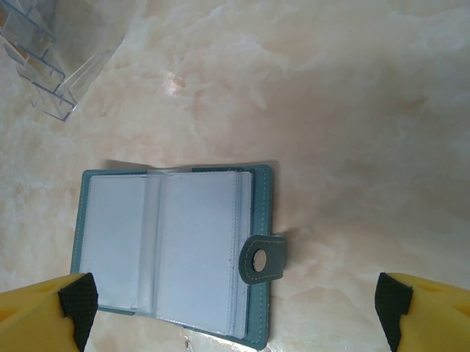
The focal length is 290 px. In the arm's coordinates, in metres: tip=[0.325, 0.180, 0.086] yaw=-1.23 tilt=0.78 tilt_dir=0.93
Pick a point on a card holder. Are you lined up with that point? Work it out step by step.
Card holder: at (162, 235)
Where the gripper would land, going straight down: (302, 264)
Offset right in the image ≈ -0.092 m
Offset up in the image ≈ 0.017 m
Image right, in the arm's axes = (cos(yaw), sin(yaw)) = (cos(-1.23), sin(-1.23)) = (0.334, -0.942)
Image up, in the arm's axes = (-sin(yaw), cos(yaw)) = (0.942, 0.334)
Move = offset right × image right + offset up × image up = -0.092 × (0.334, -0.942) + 0.017 × (0.942, 0.334) = (-0.015, 0.092) m
Target = tip + move = (0.325, 0.180) + (-0.015, 0.092) = (0.310, 0.272) m
Length of the move = √((-0.015)² + 0.092²) = 0.093 m
Lined up (within 0.02 m)? 0.093 ≥ 0.02, so no
